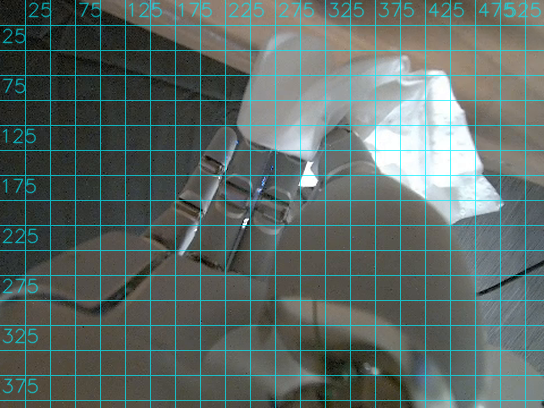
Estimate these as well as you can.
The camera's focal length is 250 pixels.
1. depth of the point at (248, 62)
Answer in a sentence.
I'd say 46.6 centimeters.
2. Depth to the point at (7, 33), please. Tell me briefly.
47.4 centimeters, roughly.
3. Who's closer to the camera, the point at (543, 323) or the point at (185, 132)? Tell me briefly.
The point at (185, 132), it seems.
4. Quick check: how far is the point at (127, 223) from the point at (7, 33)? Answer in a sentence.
My estimate is 41.8 centimeters.
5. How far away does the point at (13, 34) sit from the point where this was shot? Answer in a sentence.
The depth is 47.7 centimeters.
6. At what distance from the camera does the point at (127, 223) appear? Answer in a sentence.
It's roughly 66.3 centimeters from the lens.
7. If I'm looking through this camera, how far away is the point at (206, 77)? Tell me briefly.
58.4 centimeters.
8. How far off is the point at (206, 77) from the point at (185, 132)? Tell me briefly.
Close to 12.7 centimeters.
